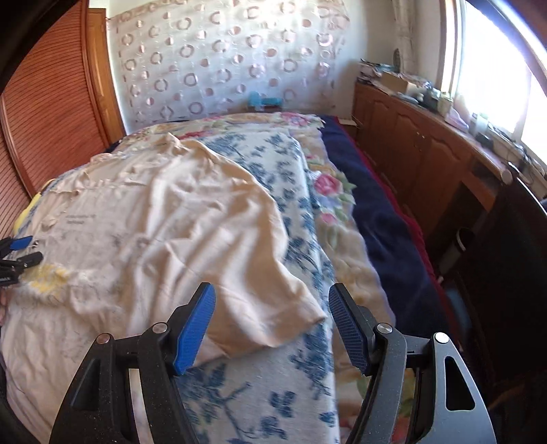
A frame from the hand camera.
Distance, the point at column 370, row 254 to the point at column 107, row 271? I need it in inches. No need to be exact. -> 22 inches
Distance, the point at column 373, row 338 to the point at column 371, row 212? I need it in inches. No need to be exact. -> 25 inches
Distance, the point at column 247, row 62 to the point at column 287, row 88? I need it in inches. No need to be exact. -> 18 inches
How far from the camera would you say the point at column 371, row 212 is? I need it in inches. No need to be exact. -> 24 inches
Which one is farther, camera-wise: the point at column 373, row 338 or the point at column 247, row 62? -> The point at column 247, row 62
In terms of depth, which comes first from the camera: the point at column 370, row 254 or the point at column 107, row 271? -> The point at column 107, row 271
Along the viewing direction, how far away is the point at column 191, row 326? I need it in inches. No need to be exact. -> 3 inches
